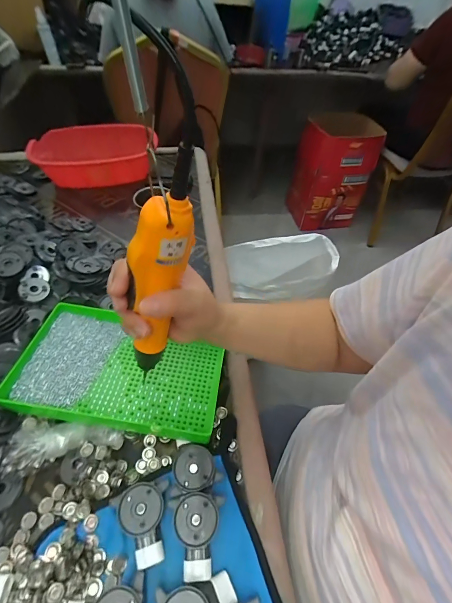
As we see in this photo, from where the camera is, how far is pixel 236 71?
1.675 metres

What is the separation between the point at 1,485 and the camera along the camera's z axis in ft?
1.061

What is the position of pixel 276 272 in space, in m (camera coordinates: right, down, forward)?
(0.141, -0.081, 0.859)

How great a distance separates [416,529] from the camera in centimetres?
21.3

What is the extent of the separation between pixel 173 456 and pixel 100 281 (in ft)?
0.938

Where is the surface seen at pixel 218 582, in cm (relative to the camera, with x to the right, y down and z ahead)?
(-0.6, 25.3, 27.6)

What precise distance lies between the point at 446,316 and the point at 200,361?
0.284m

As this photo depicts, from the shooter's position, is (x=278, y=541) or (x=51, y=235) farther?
(x=51, y=235)

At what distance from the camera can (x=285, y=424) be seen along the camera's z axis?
586 mm

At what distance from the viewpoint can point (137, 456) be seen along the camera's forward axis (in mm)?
353

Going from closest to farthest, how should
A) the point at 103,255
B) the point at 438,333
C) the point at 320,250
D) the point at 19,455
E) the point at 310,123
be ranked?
1. the point at 438,333
2. the point at 19,455
3. the point at 103,255
4. the point at 320,250
5. the point at 310,123

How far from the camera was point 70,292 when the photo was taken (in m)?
0.469

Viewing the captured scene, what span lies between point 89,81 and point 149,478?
1239mm

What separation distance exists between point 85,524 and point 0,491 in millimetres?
104

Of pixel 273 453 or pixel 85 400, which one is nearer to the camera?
pixel 85 400

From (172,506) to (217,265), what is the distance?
0.382 meters

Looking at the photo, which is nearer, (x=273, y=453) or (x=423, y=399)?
(x=423, y=399)

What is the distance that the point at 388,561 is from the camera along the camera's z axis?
23.1 centimetres

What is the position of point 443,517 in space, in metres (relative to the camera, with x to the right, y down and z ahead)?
(0.142, 0.141, 0.200)

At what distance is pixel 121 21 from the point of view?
13.1cm

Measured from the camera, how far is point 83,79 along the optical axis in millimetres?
1042

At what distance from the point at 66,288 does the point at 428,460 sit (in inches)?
19.00

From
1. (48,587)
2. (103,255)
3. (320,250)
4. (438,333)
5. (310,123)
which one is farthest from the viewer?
(310,123)
